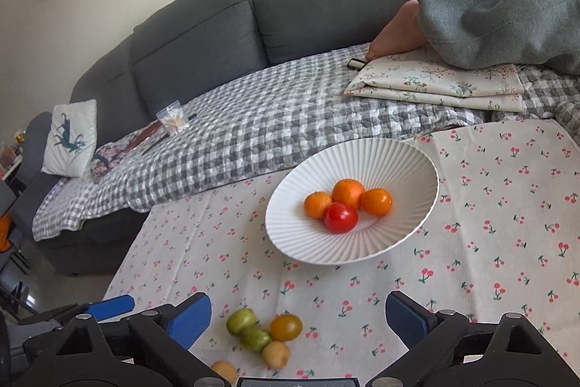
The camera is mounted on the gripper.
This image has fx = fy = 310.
[request] For the floral cloth @ 417,75 and the cherry-print cloth @ 523,230, which is farther from the camera?
[reply] The floral cloth.
[request] What does the red cherry tomato @ 340,219 measure across?
[reply] 1.4 inches.
[request] I'm wondering how far the white ribbed ceramic plate @ 395,165 is from the red cherry tomato @ 340,219.
[reply] 4.3 inches.
[request] what is distance of the red cherry tomato @ 340,219 to the camera
[reply] 13.5 inches.
[request] What's the distance from my viewpoint to the white ribbed ceramic plate @ 395,165?
[reply] 14.9 inches.
